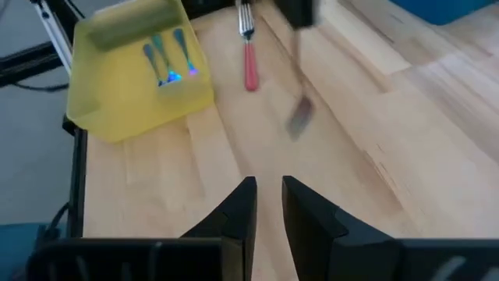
### Is the red-handled fork near 246,26 on the gripper's right or left side?
(A) left
(B) right
A

### How far must I translate sideways so my jaws align with the red handle near 250,62?
7mm to the left.

### Given the gripper's current pointing direction, how far ahead of the fingertips is the red-handled fork near 246,26?
(A) 798mm
(B) 1565mm
(C) 407mm
(D) 3066mm
C

### fingertips to the red handle near 250,62, forward component along the gripper's axis only?
(A) 652mm
(B) 78mm
(C) 321mm
(D) 158mm
C

